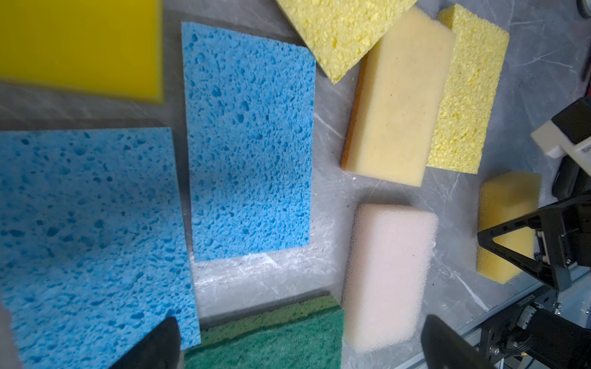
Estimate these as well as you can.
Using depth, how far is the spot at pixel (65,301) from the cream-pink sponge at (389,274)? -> About 203 mm.
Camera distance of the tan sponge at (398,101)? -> About 179 mm.
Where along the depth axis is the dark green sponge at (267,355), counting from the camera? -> About 169 mm.
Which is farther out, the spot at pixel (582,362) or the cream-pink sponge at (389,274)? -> The spot at pixel (582,362).
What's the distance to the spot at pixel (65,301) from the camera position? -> About 121 mm.
